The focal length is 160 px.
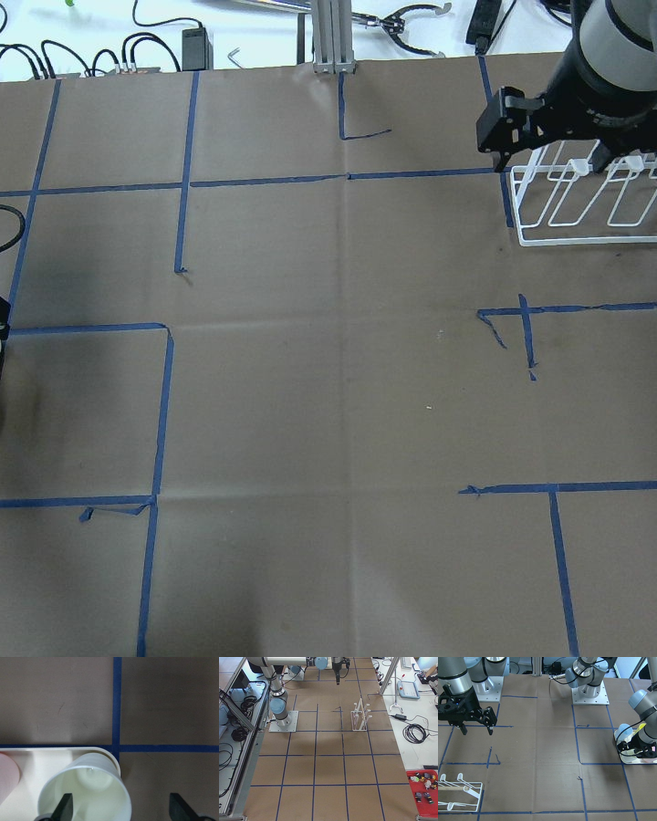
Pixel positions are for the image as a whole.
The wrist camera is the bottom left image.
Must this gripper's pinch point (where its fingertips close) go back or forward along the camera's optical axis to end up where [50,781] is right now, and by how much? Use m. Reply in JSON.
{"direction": "back", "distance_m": 0.020}

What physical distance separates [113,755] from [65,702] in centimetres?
9.0

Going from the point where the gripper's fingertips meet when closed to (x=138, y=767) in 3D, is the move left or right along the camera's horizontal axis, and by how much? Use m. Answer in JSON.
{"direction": "right", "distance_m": 0.025}

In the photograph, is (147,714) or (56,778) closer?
(56,778)

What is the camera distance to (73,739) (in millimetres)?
204

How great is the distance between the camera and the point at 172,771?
0.213 m

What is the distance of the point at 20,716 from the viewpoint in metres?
0.198

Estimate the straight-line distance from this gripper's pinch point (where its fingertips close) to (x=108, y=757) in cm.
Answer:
5.5

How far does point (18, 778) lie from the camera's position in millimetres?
204

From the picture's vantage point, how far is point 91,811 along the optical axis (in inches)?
7.26

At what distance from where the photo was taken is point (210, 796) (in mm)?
220

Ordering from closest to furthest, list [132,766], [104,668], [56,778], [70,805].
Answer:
[70,805] < [56,778] < [104,668] < [132,766]

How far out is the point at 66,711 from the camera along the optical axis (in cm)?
19.7

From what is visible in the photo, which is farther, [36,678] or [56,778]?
[36,678]

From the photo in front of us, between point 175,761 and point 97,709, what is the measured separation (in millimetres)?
123

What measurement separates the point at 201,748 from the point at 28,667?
239mm

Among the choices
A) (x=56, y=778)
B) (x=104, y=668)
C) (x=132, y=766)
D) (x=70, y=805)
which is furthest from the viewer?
(x=132, y=766)

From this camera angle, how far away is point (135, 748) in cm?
20.7

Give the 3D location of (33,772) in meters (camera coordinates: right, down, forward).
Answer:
(-0.101, 0.044, 0.209)

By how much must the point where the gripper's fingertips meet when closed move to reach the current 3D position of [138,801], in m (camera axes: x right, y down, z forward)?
(0.026, 0.028, 0.060)

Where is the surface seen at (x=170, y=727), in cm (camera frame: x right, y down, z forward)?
(7.7, -1.6, 20.3)

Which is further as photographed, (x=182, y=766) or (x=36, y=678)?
(x=182, y=766)

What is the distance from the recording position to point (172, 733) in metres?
0.204

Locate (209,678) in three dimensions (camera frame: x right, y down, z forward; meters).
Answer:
(0.121, -0.075, 0.193)

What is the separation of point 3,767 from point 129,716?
15.7 cm

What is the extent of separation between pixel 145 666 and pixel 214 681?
3.43 inches

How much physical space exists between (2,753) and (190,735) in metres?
0.241
